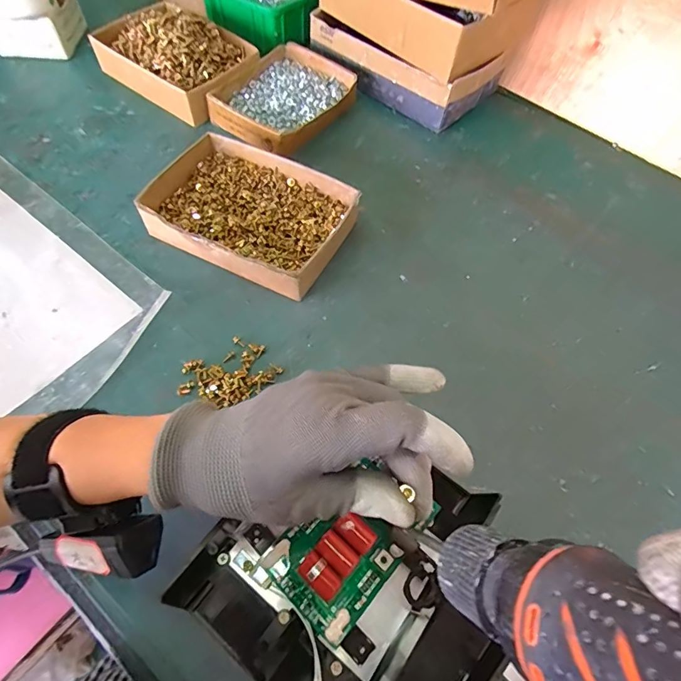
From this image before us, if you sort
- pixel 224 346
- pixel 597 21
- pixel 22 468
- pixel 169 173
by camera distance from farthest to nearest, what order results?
1. pixel 597 21
2. pixel 169 173
3. pixel 224 346
4. pixel 22 468

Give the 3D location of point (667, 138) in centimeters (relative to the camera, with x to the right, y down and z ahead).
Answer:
(46.4, -28.6, 61.4)

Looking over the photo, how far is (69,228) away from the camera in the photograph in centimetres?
49.9

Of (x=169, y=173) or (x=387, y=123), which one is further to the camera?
(x=387, y=123)

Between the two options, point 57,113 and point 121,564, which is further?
point 57,113

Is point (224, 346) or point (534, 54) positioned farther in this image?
point (534, 54)

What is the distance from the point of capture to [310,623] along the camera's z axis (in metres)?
0.28

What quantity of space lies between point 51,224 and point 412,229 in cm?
42.1

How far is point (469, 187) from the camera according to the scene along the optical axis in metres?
0.57

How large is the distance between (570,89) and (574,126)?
0.173 feet

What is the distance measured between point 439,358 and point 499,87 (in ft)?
1.70

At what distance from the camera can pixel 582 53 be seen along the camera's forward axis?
0.63m

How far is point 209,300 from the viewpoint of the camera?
460 mm

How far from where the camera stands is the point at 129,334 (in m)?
0.43

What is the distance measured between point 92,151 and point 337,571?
0.59 meters

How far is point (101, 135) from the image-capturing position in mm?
582

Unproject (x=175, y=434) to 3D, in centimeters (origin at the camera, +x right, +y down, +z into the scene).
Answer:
(-8.3, 4.7, 21.7)

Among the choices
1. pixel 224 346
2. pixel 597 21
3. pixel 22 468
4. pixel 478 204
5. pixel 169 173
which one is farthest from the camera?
pixel 597 21

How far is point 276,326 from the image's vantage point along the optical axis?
1.484 feet

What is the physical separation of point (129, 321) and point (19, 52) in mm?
523

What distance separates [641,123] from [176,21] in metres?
0.68

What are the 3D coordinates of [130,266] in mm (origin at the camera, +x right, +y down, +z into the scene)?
(-230, -81, 475)

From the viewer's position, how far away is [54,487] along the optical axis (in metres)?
0.23
